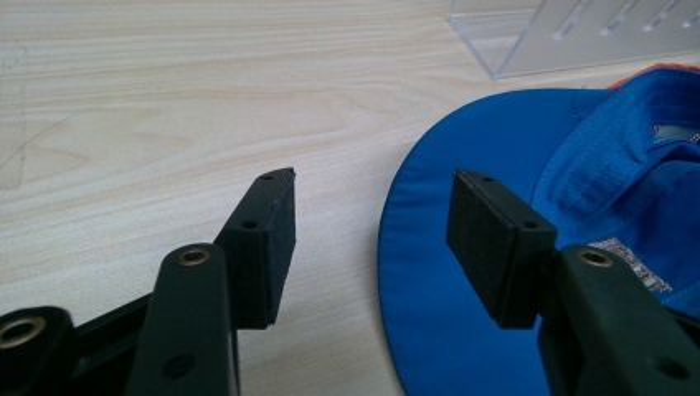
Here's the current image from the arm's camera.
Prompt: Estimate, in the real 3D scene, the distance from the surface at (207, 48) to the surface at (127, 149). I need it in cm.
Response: 7.6 cm

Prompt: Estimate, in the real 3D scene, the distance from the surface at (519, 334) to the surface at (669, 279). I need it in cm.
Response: 7.6 cm

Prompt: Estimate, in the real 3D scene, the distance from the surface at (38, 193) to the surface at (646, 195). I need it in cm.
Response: 26.1 cm

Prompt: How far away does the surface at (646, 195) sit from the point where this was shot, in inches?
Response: 6.4 in

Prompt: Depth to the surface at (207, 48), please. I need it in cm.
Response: 19.8 cm

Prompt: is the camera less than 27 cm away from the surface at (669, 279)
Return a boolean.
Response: true

